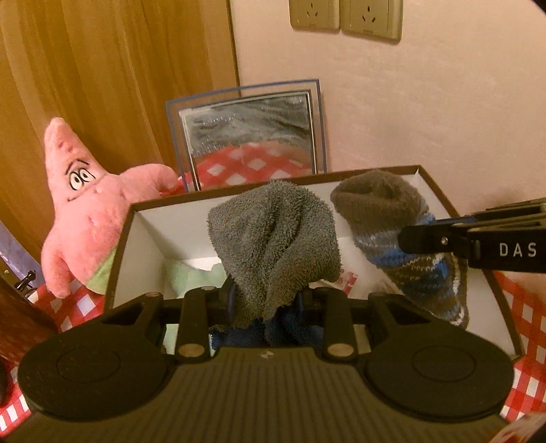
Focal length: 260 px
Give your best guess for how wide the grey towel @ (272, 235) is. I need it in centimeters. A rough figure will do.
~6 centimetres
How far would I have to move to get from the knit sock @ (378, 203) to the pink starfish plush @ (91, 199) in a straight line, in centimeters? A rough figure will do.
~29 centimetres
